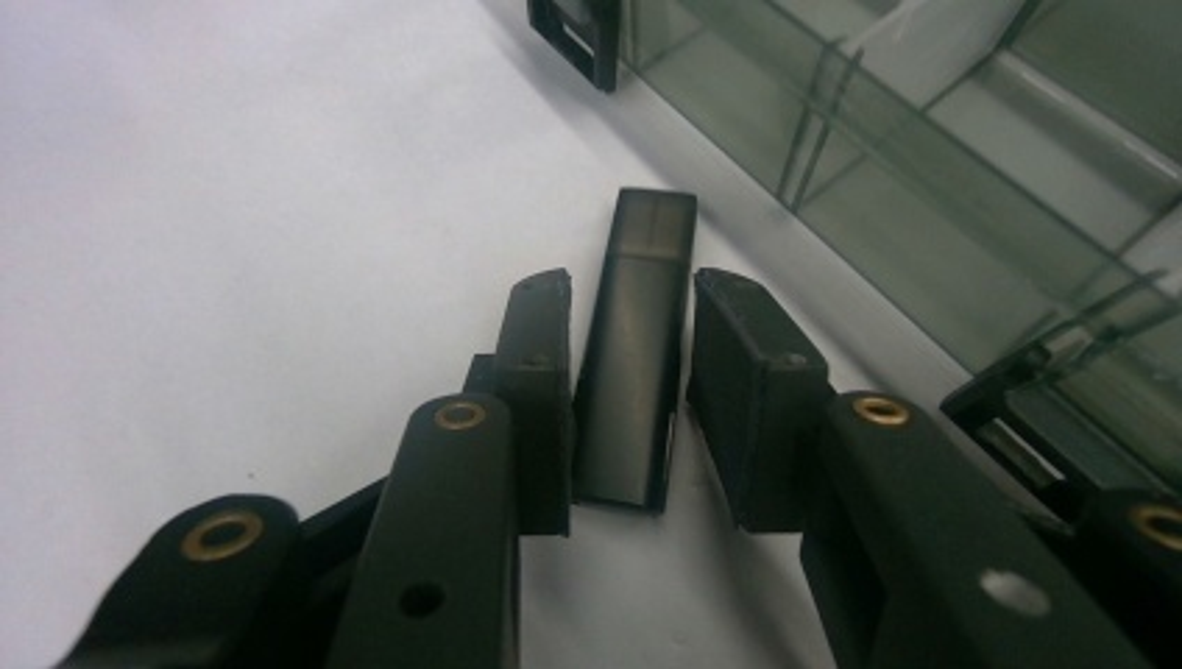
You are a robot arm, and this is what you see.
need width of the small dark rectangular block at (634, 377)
approximately 0.015 metres
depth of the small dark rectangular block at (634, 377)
approximately 0.097 metres
